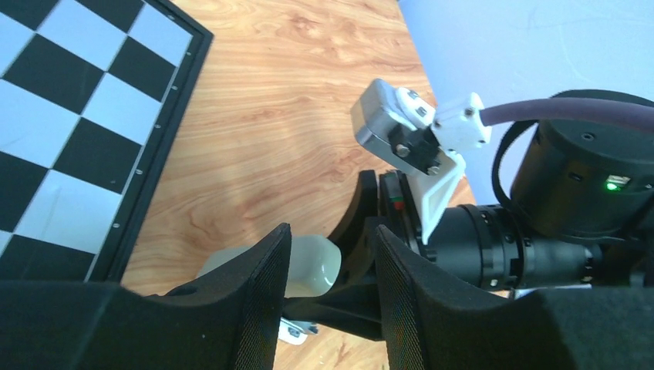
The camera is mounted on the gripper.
Give the depth of pixel (376, 144) relative to the camera.
Answer: Roughly 15.7 centimeters.
From the camera, how far is pixel (387, 179)?
Answer: About 20.3 centimeters.
Farther one, pixel (439, 232) or pixel (262, 312)?
Answer: It would be pixel (439, 232).
i need the depth for pixel (331, 221)
Answer: It's roughly 35.2 centimeters from the lens.
From pixel (439, 232), how far is pixel (62, 194)?
Answer: Close to 20.5 centimeters.
What depth would a depth sensor at the camera report for pixel (502, 260)?
Answer: Approximately 19.0 centimeters.
I want to know how far pixel (62, 194) is from the camera.
Answer: Depth: 17.2 centimeters.
